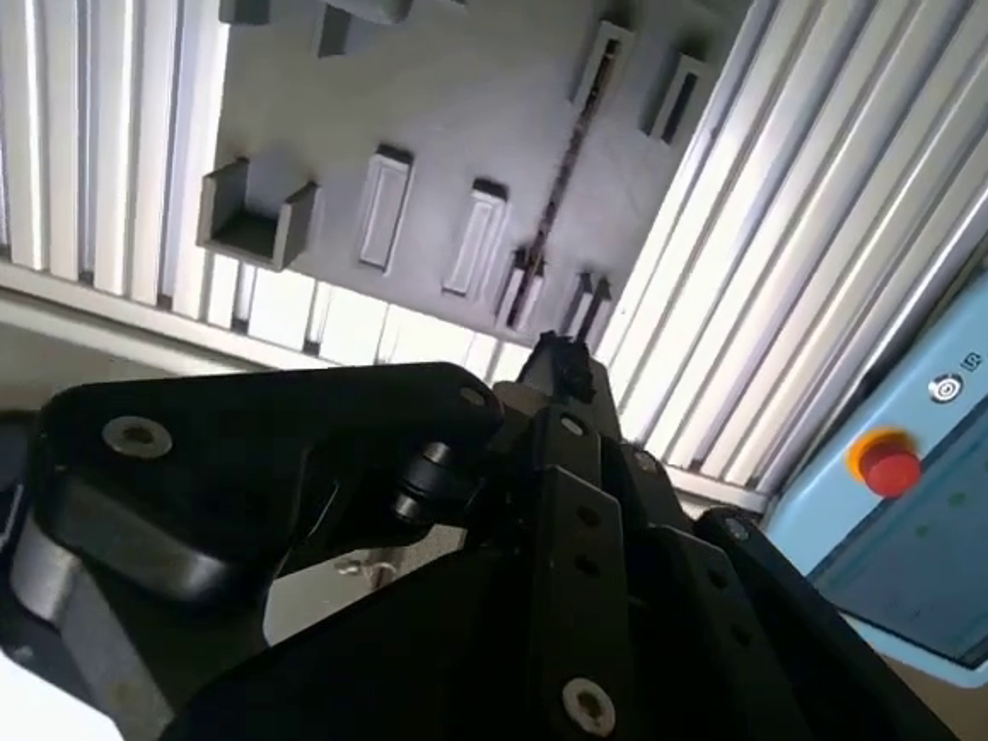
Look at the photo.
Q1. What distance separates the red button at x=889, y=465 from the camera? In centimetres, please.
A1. I'd say 35.6 centimetres.

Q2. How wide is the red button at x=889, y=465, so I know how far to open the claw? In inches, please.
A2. Looks like 1.1 inches.

